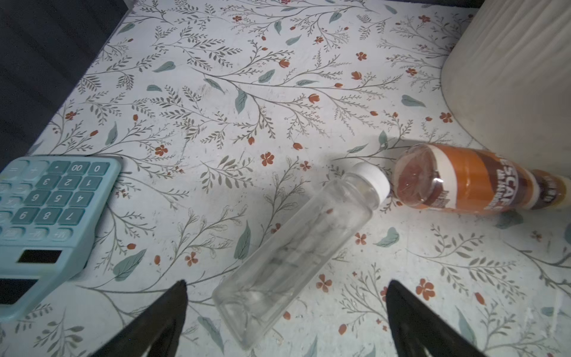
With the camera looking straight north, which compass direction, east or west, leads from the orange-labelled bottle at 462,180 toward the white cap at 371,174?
west
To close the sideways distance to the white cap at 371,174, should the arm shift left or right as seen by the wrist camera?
right
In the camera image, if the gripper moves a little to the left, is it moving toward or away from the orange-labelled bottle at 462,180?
away from
